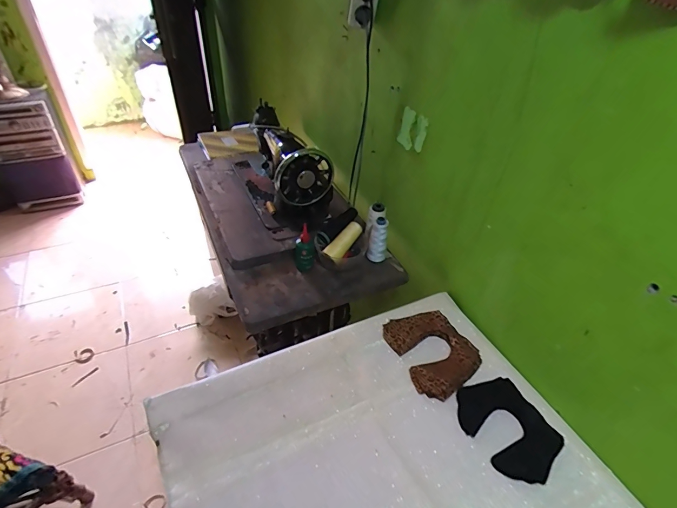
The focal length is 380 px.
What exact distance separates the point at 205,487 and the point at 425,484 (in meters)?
0.313

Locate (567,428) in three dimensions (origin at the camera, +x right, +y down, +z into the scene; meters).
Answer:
(0.377, 0.288, 0.629)

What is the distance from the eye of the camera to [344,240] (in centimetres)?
87.5

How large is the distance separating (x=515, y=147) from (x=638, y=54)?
7.50 inches

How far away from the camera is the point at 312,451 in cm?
58.2

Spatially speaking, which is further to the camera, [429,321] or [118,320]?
[118,320]

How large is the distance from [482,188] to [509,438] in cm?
41.3

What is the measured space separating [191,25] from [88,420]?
1.775 meters

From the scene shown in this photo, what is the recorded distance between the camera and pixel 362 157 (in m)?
1.000

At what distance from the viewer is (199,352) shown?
1534 millimetres

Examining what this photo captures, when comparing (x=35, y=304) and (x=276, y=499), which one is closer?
(x=276, y=499)

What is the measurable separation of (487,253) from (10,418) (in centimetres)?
157.7

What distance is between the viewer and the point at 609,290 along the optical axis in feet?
1.713

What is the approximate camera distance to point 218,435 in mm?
589

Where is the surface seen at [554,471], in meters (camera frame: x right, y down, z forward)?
(0.322, 0.324, 0.569)

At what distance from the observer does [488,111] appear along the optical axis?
0.635 metres

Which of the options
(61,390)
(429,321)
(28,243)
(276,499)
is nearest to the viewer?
(276,499)

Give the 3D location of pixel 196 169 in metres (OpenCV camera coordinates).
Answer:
(-0.422, -0.251, 1.132)

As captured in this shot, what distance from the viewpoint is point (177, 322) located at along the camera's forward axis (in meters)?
1.592

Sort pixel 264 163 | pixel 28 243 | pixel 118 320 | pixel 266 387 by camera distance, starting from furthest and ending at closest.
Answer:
pixel 28 243 → pixel 118 320 → pixel 264 163 → pixel 266 387

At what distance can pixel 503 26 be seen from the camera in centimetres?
56.4

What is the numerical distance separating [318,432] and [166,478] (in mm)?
225

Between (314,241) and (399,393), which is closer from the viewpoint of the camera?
(399,393)
